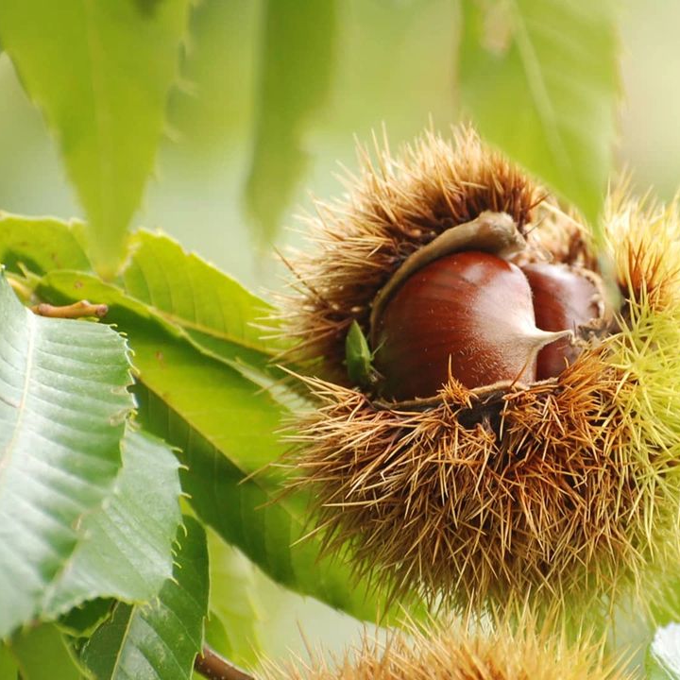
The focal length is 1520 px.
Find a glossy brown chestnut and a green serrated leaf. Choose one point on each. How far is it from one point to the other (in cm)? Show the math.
Glossy brown chestnut: at (458, 328), depth ≈ 23.3 cm
Green serrated leaf: at (222, 447), depth ≈ 24.1 cm
Difference in the image plane ≈ 4.2 cm
Depth difference = 24.1 − 23.3 = 0.8 cm
Distance = √(difference in the image plane² + depth difference²) = √(4.2² + 0.8²) = 4.3 cm
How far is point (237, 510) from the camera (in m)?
0.24
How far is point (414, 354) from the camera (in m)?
0.23
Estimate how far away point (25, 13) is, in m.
0.18
